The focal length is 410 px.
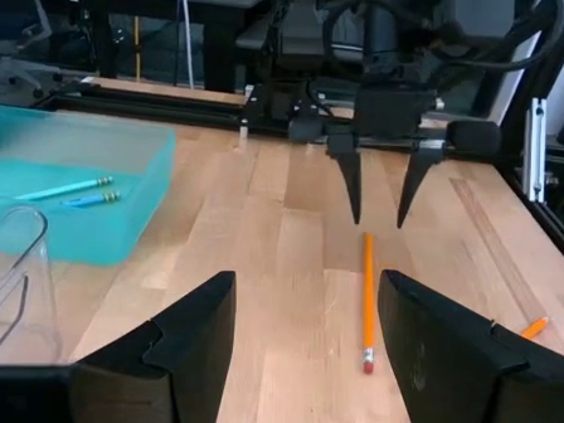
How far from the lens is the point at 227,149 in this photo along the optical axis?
1.962ft

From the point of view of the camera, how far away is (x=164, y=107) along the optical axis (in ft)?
2.177

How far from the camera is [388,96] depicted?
1.078 ft

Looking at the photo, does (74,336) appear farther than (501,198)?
No

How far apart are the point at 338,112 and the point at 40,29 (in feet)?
9.358

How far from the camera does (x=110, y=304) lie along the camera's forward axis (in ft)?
1.079

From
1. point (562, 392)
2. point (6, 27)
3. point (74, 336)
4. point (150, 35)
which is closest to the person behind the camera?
point (562, 392)

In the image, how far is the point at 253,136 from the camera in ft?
2.106

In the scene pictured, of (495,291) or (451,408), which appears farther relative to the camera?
(495,291)

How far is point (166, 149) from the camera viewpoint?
449 mm

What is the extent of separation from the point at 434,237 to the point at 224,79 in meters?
0.675

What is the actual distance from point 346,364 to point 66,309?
225 millimetres

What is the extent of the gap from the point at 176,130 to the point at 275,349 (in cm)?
42.6

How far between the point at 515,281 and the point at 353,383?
23.5cm

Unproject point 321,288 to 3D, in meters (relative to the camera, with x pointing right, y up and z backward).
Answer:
(0.036, -0.072, -0.376)

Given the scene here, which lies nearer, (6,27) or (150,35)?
(150,35)

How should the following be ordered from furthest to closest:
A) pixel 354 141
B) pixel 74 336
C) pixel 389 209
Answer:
pixel 389 209 > pixel 354 141 > pixel 74 336

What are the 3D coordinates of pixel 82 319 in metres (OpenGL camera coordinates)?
(-0.156, -0.084, -0.311)

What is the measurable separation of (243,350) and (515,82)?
580 millimetres

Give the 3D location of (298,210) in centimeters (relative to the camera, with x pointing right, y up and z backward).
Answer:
(2.0, 0.1, -48.2)

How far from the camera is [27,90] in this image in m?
2.870

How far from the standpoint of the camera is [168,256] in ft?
1.277

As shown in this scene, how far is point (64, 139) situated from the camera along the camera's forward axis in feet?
1.593
